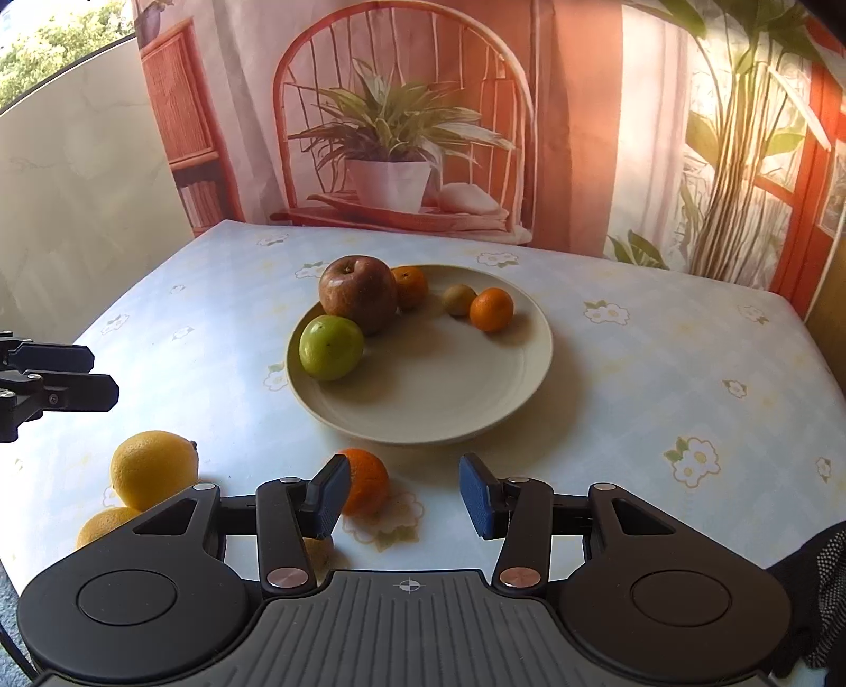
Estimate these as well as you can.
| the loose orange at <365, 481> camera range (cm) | 20.2 |
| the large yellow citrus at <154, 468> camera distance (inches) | 7.7 |
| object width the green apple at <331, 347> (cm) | 4.6 |
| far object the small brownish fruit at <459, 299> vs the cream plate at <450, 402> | small brownish fruit |
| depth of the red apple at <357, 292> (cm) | 28.8 |
